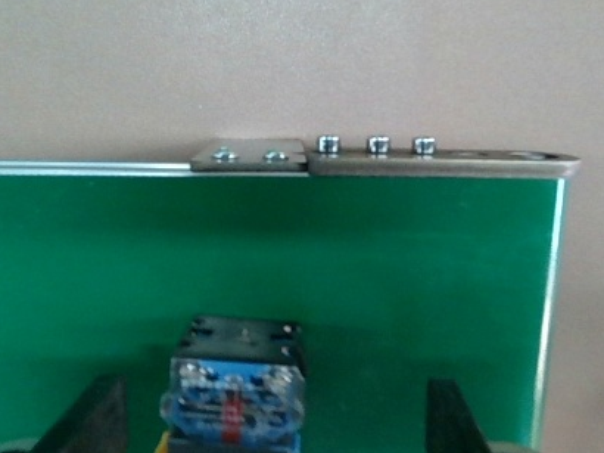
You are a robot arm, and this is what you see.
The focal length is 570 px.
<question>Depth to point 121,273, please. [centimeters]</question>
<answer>Approx. 16.9 centimeters</answer>
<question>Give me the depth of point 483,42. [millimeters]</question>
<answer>Approx. 217 millimeters</answer>
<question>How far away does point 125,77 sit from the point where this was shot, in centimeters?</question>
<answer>Approx. 22.2 centimeters</answer>
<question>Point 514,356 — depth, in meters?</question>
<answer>Approx. 0.180 meters</answer>
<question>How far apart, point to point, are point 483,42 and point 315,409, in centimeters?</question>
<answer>Approx. 15.0 centimeters</answer>
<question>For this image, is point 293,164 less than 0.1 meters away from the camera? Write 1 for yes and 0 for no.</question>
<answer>0</answer>
